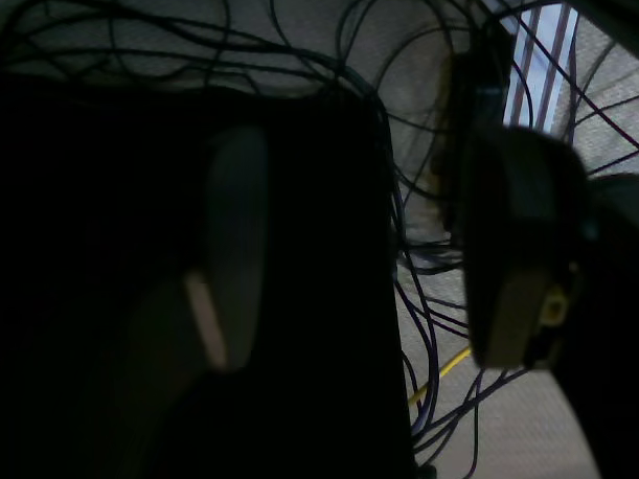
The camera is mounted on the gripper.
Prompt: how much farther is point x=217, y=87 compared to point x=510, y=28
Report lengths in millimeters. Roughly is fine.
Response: 91 millimetres

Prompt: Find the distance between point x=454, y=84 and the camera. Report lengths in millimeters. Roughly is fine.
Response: 642 millimetres

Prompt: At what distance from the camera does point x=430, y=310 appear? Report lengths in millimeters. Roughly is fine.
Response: 789 millimetres

